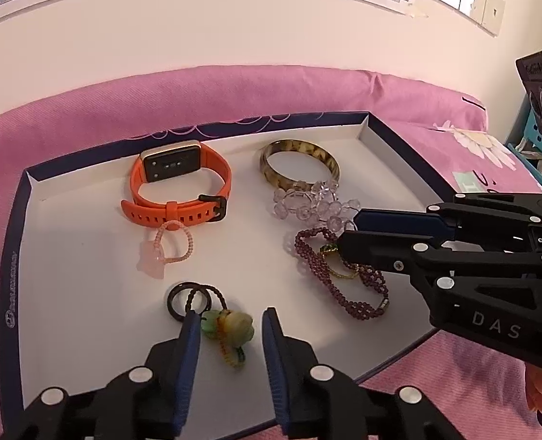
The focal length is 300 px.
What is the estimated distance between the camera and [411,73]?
371 mm

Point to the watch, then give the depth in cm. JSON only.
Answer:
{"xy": [178, 187], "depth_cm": 19.5}

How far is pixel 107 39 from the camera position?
0.653 ft

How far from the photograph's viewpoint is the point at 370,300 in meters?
0.159

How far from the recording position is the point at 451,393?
0.411ft

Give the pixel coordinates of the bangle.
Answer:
(299,158)

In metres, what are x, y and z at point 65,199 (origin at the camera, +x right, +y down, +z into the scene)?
(-0.142, -0.017, 0.170)

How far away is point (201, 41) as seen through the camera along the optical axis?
0.243 metres

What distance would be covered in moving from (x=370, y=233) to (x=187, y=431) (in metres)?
0.126

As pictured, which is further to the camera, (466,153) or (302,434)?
(466,153)

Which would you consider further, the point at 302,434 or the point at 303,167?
the point at 303,167

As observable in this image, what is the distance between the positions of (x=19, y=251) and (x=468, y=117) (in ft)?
2.175

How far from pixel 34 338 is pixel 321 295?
15.6 cm

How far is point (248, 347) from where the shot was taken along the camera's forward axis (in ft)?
0.429

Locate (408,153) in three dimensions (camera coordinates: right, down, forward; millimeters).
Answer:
(122, -60, 238)

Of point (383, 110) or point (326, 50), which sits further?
point (383, 110)

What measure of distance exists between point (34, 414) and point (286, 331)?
4.58 inches

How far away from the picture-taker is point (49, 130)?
205 mm

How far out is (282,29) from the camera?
0.867ft
